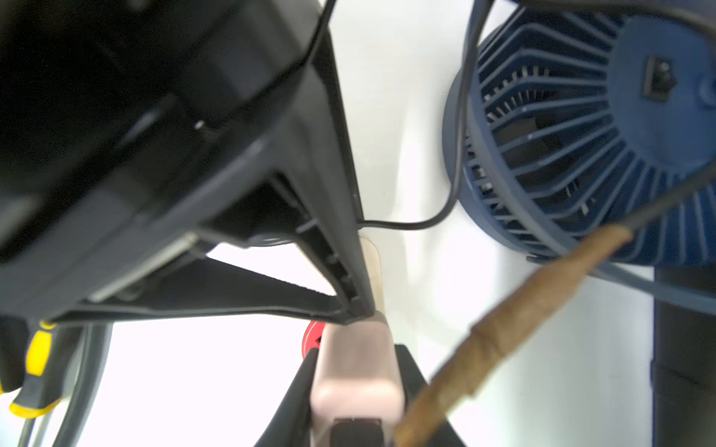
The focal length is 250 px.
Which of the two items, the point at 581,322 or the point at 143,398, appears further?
the point at 581,322

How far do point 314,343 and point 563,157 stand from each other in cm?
13.3

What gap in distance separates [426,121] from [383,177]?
42 mm

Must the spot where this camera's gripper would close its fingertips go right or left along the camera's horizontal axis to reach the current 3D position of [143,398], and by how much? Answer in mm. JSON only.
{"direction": "left", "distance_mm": 121}

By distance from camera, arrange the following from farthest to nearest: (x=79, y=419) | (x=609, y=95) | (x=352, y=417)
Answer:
(x=79, y=419), (x=609, y=95), (x=352, y=417)

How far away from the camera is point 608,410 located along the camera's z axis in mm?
166

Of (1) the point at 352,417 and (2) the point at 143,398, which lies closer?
(1) the point at 352,417

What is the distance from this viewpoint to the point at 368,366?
0.074 meters

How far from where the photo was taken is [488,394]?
15.9 centimetres

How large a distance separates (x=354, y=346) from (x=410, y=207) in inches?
3.64

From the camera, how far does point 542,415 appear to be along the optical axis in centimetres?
16.2

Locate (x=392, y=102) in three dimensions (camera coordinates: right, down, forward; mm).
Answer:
(23, -67, 154)

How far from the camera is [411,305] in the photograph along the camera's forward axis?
0.509 ft

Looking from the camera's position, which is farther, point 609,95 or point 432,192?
point 432,192

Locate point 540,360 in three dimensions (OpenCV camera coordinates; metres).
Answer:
(0.121, 0.085, 0.162)

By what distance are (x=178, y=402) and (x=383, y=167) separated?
0.577 ft

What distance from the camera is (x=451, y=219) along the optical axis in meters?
0.157

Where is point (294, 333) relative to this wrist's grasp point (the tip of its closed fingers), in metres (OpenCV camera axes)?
(-0.036, 0.013, 0.054)

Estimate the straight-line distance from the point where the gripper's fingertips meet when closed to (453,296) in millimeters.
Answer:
88

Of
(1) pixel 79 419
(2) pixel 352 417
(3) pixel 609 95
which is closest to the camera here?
(2) pixel 352 417

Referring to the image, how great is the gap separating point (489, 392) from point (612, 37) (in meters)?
0.179

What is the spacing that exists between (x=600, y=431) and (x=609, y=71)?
20.8 centimetres

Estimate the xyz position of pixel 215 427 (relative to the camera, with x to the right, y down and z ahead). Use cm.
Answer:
(-8.1, 11.3, 14.6)

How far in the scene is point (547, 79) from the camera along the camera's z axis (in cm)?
10.2

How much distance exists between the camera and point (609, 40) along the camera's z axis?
93 millimetres

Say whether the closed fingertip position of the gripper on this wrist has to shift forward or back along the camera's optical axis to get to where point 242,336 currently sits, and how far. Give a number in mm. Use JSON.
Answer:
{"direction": "forward", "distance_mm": 52}

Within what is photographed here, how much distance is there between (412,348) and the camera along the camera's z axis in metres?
0.155
